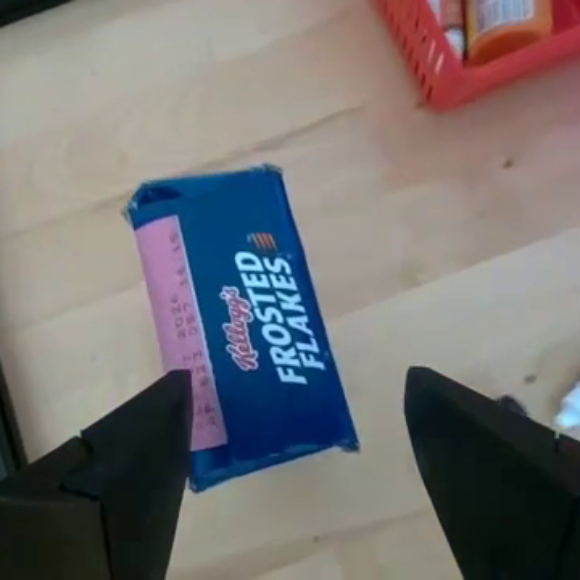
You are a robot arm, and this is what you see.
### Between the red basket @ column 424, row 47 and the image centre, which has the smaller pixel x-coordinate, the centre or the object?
The centre.

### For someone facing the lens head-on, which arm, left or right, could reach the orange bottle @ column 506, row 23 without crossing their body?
Left.

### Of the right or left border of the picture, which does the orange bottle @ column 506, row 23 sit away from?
Left.

